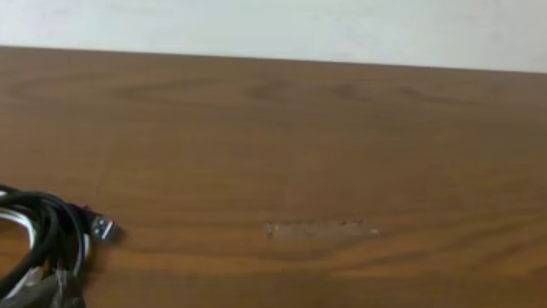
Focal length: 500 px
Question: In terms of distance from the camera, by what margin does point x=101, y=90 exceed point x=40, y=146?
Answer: 8.8 centimetres.

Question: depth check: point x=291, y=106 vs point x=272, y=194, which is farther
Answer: Point x=291, y=106.

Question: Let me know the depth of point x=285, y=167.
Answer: 42.6 centimetres.

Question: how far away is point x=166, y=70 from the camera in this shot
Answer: 57.5 centimetres.

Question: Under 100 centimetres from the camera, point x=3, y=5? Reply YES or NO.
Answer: YES.

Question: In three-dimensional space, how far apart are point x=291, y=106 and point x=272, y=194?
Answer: 14.7 centimetres.

